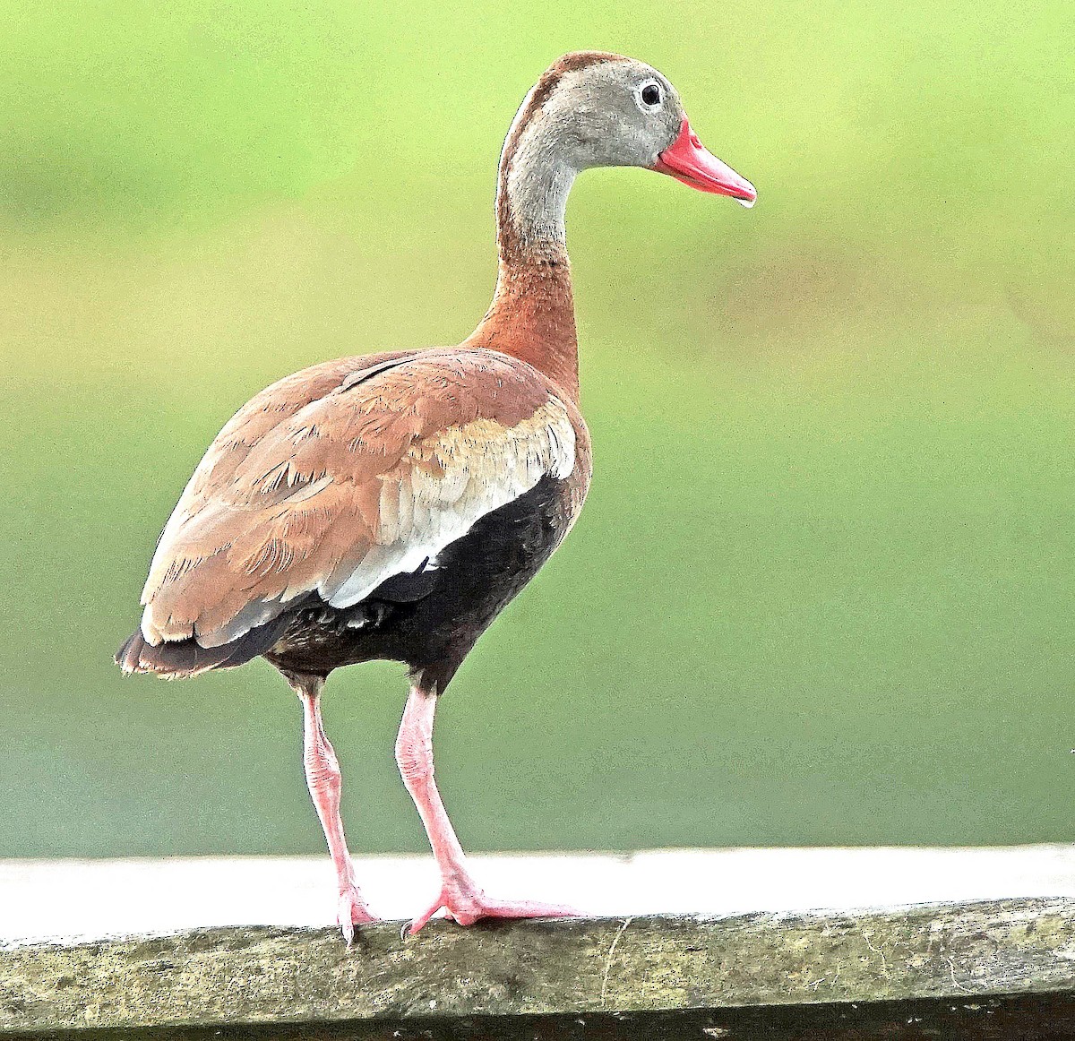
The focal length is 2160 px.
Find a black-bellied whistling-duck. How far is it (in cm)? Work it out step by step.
Position in the image: (413, 477)
Edges: (342, 929), (639, 64)
Size in the image = √((639 − 342)² + (929 − 64)²) = 915 px
True size ≈ 40.0 cm
Depth = focal length × true size ÷ size in the image = 2160 × 40.0 ÷ 915 = 94.4 cm
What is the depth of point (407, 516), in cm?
90.9
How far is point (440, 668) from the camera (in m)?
0.96
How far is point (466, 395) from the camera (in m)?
0.95
